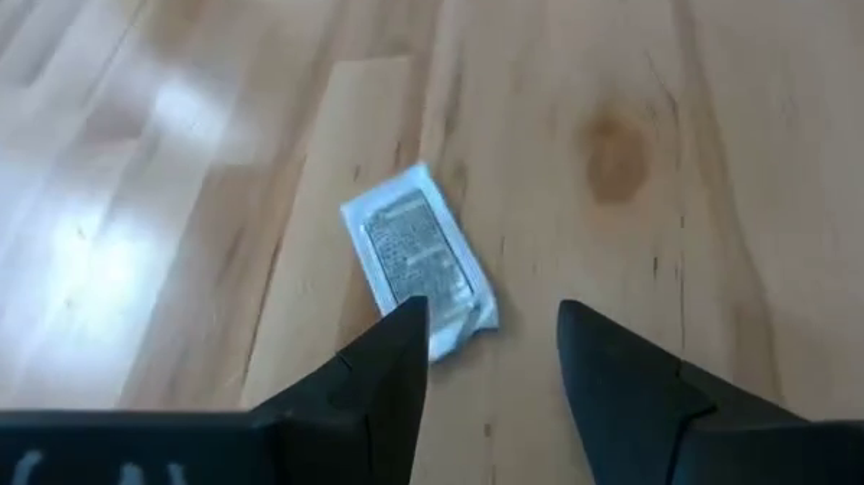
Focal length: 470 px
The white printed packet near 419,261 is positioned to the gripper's left.
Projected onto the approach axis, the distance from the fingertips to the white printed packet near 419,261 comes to 3.2 centimeters.
